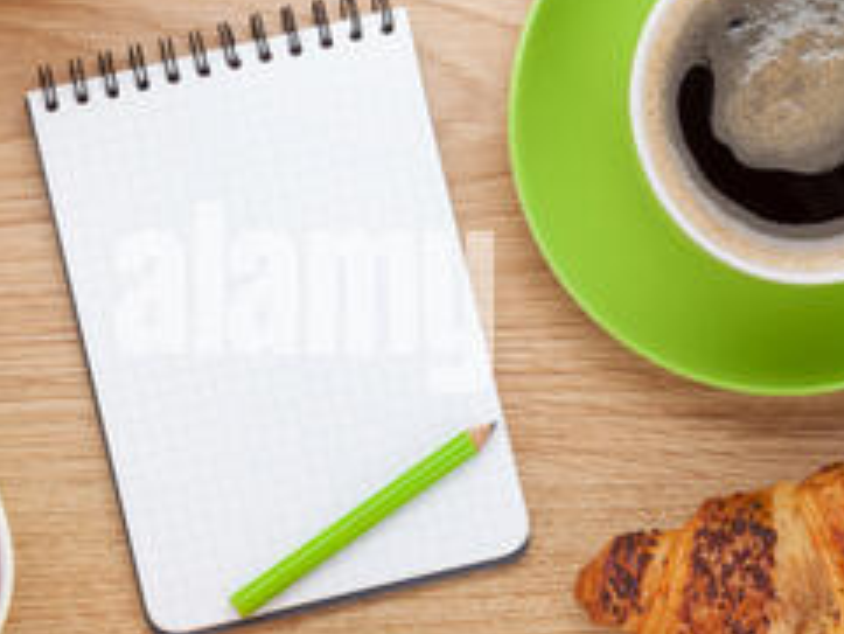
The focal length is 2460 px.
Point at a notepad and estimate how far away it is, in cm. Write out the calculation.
Location: (274, 309)
Endpoints: (218, 29), (337, 597)
Apparent span = √((337 − 218)² + (597 − 29)²) = 580 px
Real span ≈ 16.8 cm
Distance from the camera = focal length × real span / apparent span = 2460 × 16.8 / 580 = 71.3 cm
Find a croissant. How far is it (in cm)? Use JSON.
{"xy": [842, 544], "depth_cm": 68.3}
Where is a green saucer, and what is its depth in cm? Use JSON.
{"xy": [642, 232], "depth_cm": 69.5}
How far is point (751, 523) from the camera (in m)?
0.689
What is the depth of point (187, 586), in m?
0.705
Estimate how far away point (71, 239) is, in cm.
70.7
